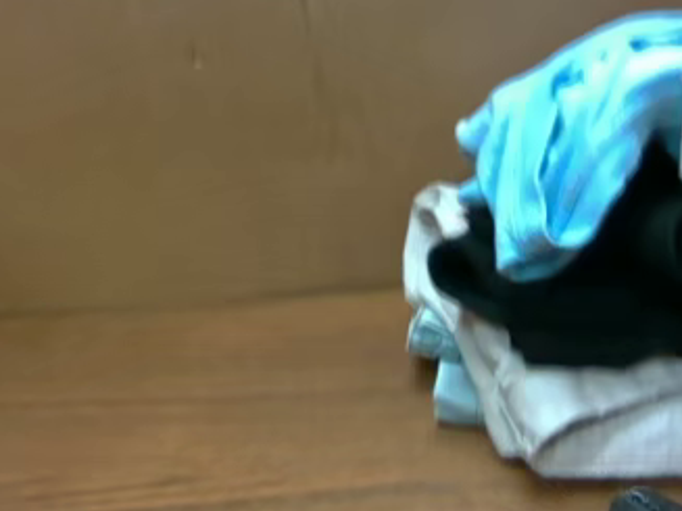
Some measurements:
Operator: Depth estimate for the spot at pixel (x=224, y=82), please. Tell me briefly.
Robot: About 57.1 cm.
Operator: For my depth test, please say which of the spot at pixel (x=491, y=305) and the spot at pixel (x=188, y=5) is the farther object. Answer in a sentence.
Robot: The spot at pixel (x=188, y=5) is deeper.
Operator: Between the spot at pixel (x=680, y=211) and the spot at pixel (x=551, y=32), which is at greater depth? Answer in a sentence.
Robot: The spot at pixel (x=551, y=32) sits farther back.
